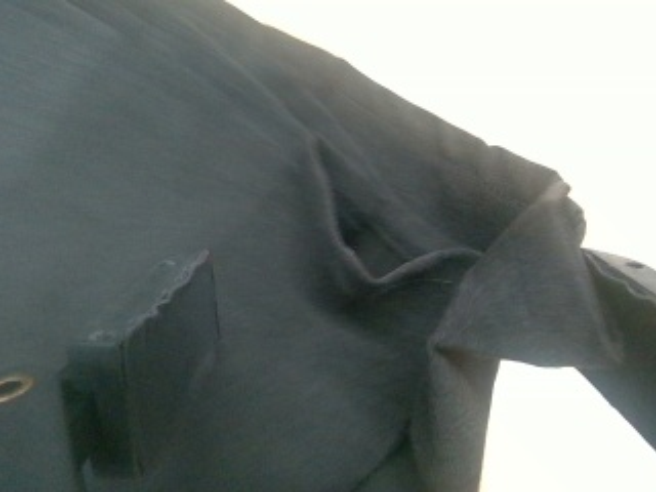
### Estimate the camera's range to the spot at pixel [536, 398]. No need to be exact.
0.14 m

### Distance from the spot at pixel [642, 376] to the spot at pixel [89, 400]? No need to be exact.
0.09 m

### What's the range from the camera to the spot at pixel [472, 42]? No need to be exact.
0.20 m

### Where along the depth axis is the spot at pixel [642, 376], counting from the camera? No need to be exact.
0.07 m

